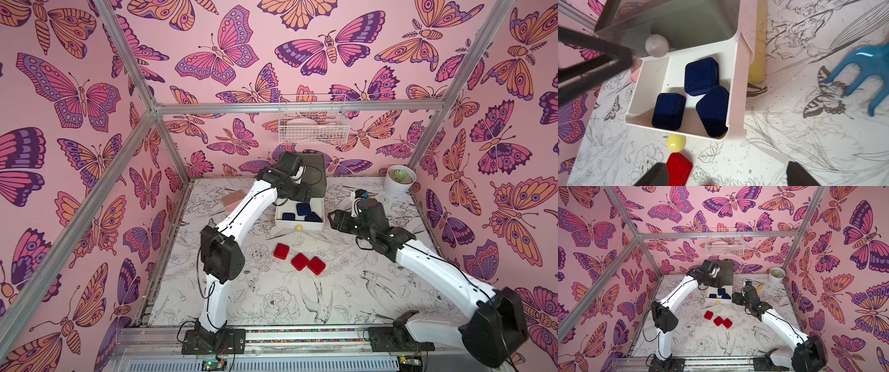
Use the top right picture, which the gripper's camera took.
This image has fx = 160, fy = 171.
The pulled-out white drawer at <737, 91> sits 11.8 cm from the gripper's fingertips.
